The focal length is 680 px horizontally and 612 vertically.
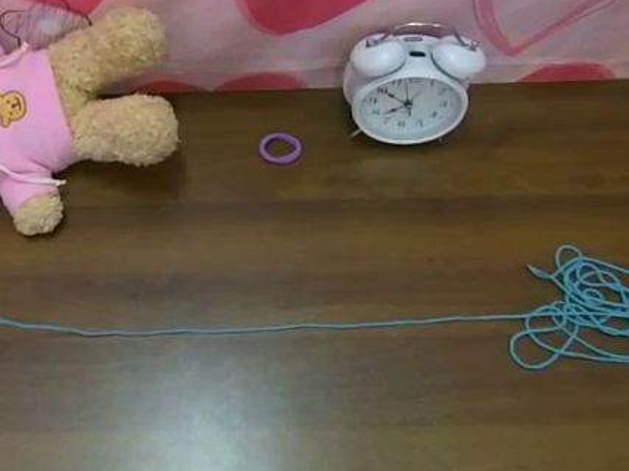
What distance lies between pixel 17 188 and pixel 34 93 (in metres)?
0.096

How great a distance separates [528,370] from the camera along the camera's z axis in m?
0.592

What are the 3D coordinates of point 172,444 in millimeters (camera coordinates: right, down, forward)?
(-108, 172, 538)

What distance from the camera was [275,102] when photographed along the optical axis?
0.718 metres

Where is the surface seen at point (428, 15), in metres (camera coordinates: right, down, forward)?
(0.103, -0.222, 0.615)

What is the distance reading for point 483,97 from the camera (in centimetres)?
74.9

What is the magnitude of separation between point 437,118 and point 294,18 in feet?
0.568

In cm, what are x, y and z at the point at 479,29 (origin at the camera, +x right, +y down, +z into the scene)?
(15.5, -21.6, 64.9)

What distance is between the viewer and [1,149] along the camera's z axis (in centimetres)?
57.3

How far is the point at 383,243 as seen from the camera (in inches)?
25.16

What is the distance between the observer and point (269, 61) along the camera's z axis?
2.133ft

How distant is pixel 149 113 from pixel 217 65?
135 mm

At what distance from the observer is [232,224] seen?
25.01 inches

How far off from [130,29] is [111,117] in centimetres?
8.4

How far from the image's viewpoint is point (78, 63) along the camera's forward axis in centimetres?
57.3

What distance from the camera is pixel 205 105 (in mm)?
707

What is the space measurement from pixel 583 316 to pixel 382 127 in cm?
24.1

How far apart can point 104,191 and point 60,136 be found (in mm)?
85
